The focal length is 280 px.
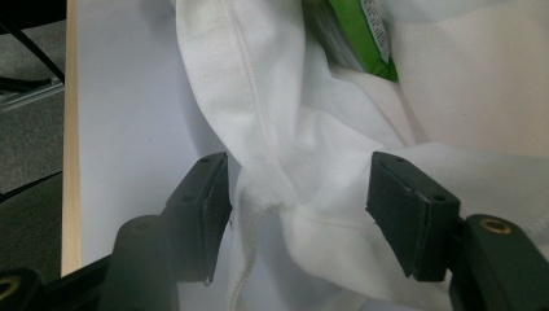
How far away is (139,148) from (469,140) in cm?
19.3

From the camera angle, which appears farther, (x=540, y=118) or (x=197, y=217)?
(x=540, y=118)

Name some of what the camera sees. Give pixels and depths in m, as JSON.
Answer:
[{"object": "green packet", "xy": [361, 33], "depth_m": 0.164}]

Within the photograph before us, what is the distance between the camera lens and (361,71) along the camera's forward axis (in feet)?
0.619

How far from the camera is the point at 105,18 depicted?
265mm

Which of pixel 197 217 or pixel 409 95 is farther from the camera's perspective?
pixel 409 95

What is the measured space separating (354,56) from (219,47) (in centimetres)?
9.7

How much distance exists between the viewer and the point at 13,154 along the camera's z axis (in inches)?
40.95

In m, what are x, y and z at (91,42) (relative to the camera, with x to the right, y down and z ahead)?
(-0.165, -0.102, 0.252)

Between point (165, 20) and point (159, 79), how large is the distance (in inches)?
2.82

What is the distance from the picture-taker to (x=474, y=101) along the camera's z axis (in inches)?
5.42

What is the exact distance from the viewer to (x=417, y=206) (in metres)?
0.071

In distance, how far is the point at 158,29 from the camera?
0.819 feet

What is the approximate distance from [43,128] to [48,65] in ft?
0.986

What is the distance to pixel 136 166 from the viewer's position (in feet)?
0.615

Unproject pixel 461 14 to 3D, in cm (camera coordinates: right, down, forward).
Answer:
(10.0, -7.4, 14.8)

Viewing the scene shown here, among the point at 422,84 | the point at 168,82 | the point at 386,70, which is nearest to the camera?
the point at 422,84

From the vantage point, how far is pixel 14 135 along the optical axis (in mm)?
1082
